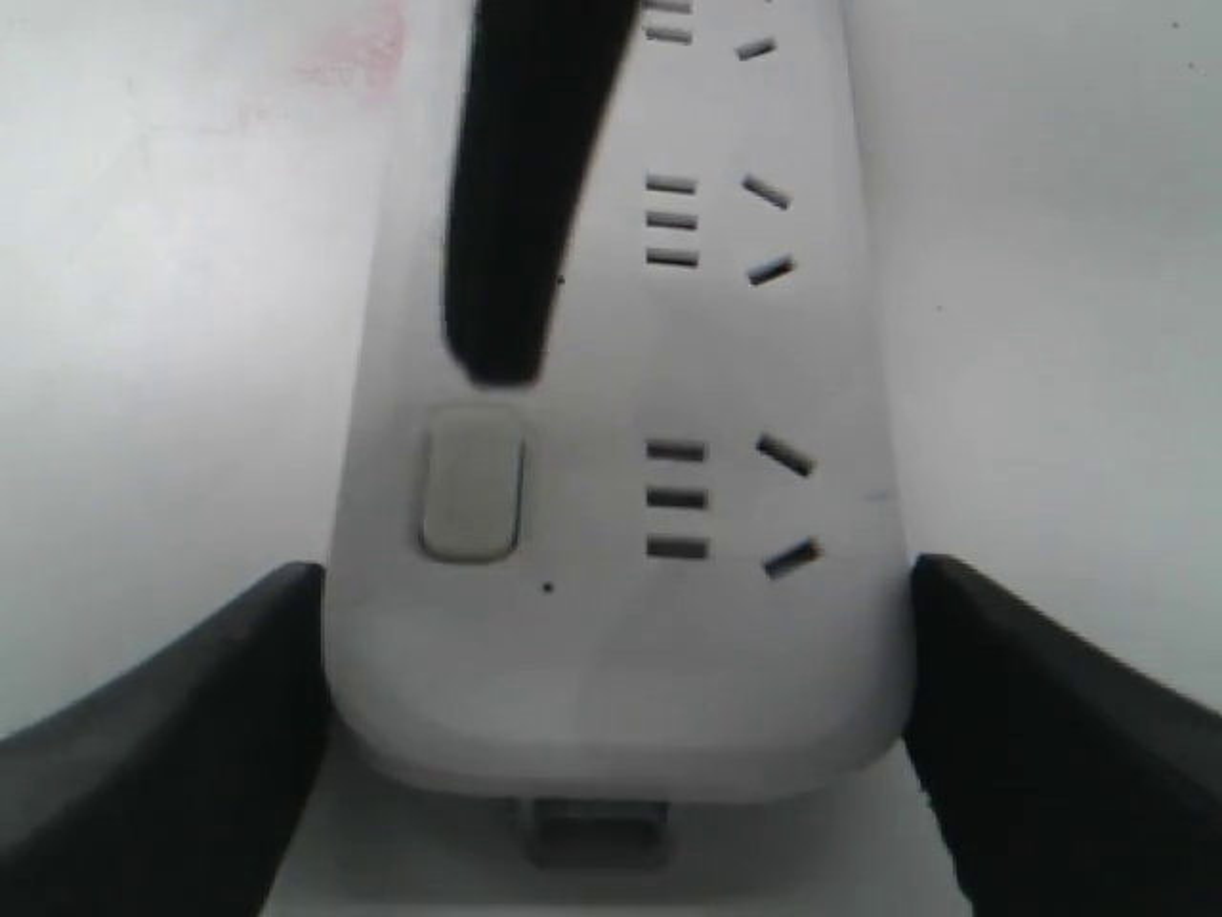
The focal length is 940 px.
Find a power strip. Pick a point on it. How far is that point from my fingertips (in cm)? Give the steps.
Where the fingertips would meet: at (620, 666), depth ≈ 12.0 cm
Power strip: at (631, 633), depth ≈ 10.1 cm
Forward = object depth - fingertip depth = 10.1 - 12.0 = -1.9 cm
Right of the fingertips ≈ 0.1 cm
Down from the fingertips ≈ -0.9 cm
Distance = sqrt(forward^2 + right^2 + down^2) = sqrt((-1.9)^2 + 0.1^2 + (-0.9)^2) = 2.1 cm
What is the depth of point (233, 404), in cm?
14.3
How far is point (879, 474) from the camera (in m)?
0.114
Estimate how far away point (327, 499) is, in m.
0.138
